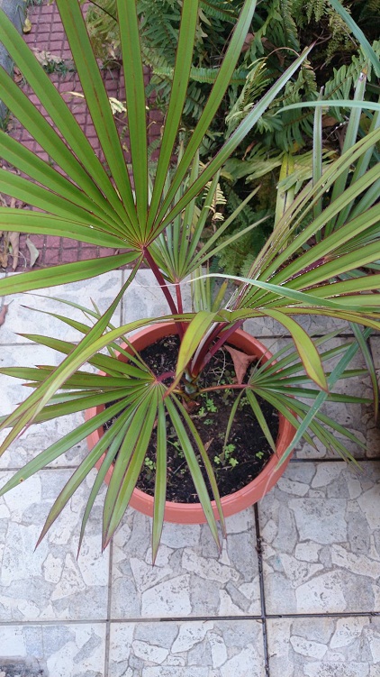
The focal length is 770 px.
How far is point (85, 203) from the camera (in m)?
1.055
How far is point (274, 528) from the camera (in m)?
1.610
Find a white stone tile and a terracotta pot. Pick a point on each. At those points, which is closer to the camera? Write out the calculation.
White stone tile: at (184, 571), depth ≈ 157.5 cm
Terracotta pot: at (231, 498), depth ≈ 142.9 cm
Depths: 142.9 < 157.5
Answer: terracotta pot
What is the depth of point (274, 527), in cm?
161.1
